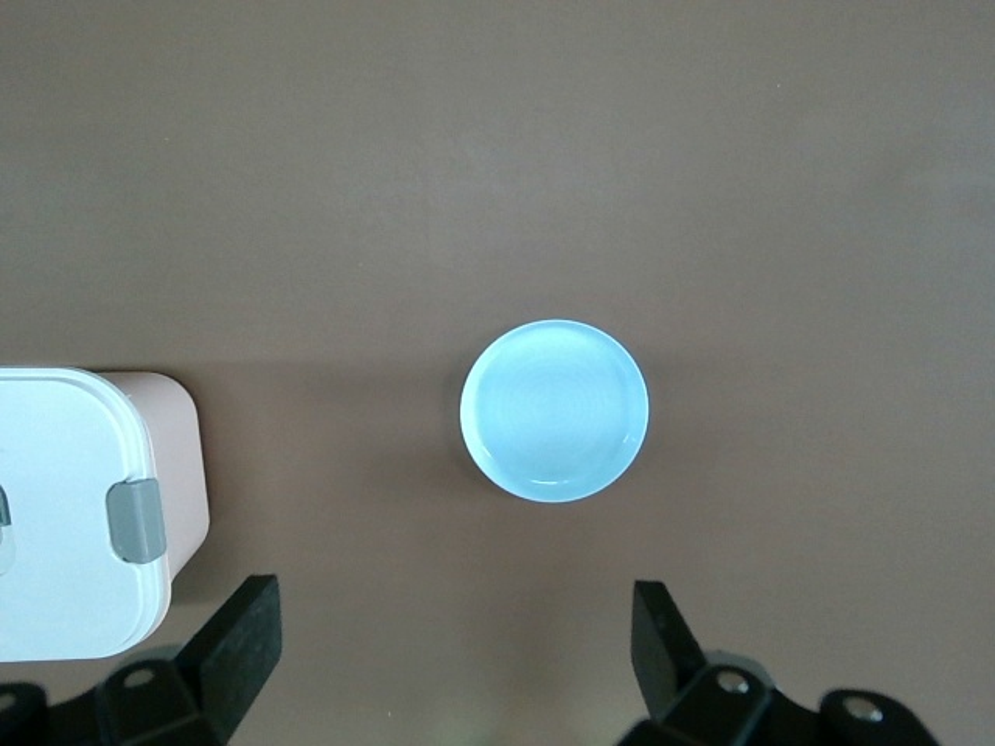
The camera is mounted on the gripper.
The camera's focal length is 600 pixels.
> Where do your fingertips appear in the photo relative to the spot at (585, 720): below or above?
Above
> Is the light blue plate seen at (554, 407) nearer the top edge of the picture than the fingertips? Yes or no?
Yes
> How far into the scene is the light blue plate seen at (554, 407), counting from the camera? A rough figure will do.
About 61 cm
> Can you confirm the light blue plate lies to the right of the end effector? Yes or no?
Yes
